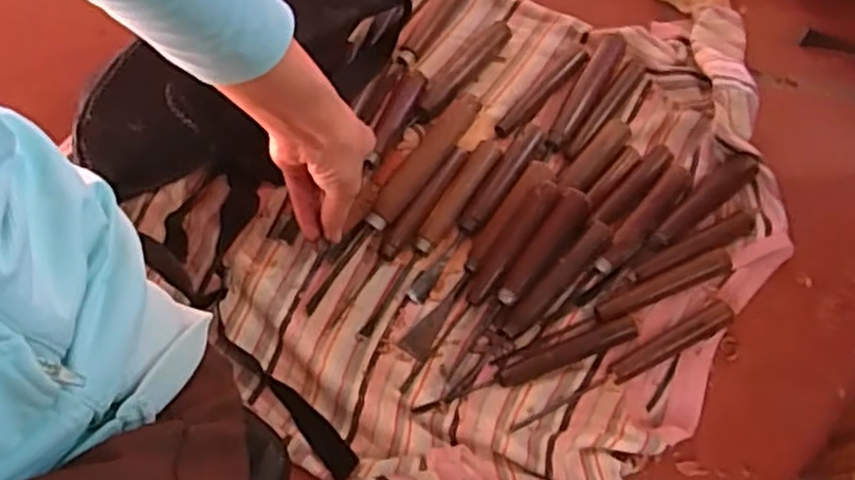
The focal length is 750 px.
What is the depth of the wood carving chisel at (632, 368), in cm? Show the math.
Endpoints: (510, 431), (731, 308)
Actual span ≈ 17.9 cm
Apparent span = √((731 - 510)² + (431 - 308)²) = 253 px
Distance = focal length × actual span / apparent span = 750 × 17.9 / 253 = 53.1 cm
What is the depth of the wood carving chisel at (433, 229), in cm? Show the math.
Endpoints: (499, 145), (358, 333)
Actual span ≈ 17.7 cm
Apparent span = √((499 - 358)² + (333 - 145)²) = 235 px
Distance = focal length × actual span / apparent span = 750 × 17.7 / 235 = 56.5 cm
